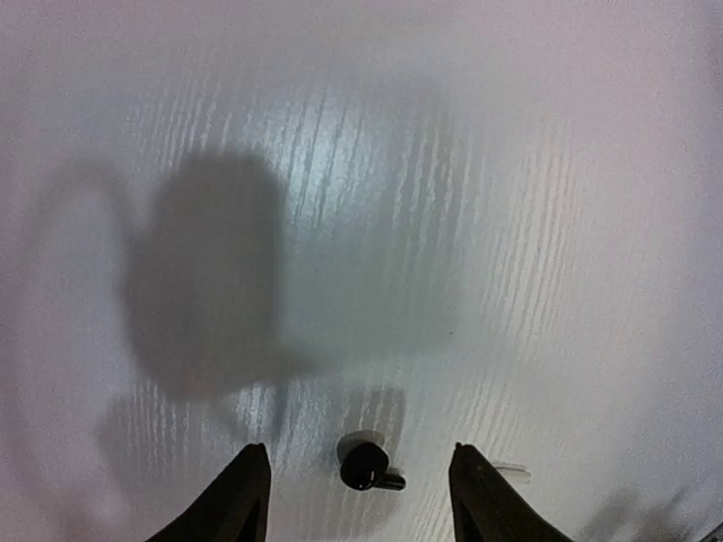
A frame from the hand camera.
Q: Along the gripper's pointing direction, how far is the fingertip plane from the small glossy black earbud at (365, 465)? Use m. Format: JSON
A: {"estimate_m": 0.020}
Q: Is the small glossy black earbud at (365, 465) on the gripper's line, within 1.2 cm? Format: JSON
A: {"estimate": false}
